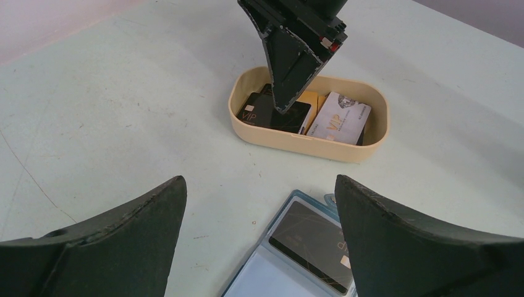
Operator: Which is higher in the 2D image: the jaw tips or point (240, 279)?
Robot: the jaw tips
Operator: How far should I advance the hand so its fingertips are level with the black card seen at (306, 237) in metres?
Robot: around 0.021 m
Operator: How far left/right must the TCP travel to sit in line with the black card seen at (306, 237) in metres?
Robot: 0.046 m to the right
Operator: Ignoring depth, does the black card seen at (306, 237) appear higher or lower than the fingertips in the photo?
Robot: lower
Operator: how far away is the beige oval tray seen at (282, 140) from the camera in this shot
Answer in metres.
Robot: around 0.308 m
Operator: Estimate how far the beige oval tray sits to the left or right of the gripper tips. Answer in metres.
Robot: 0.024 m to the right
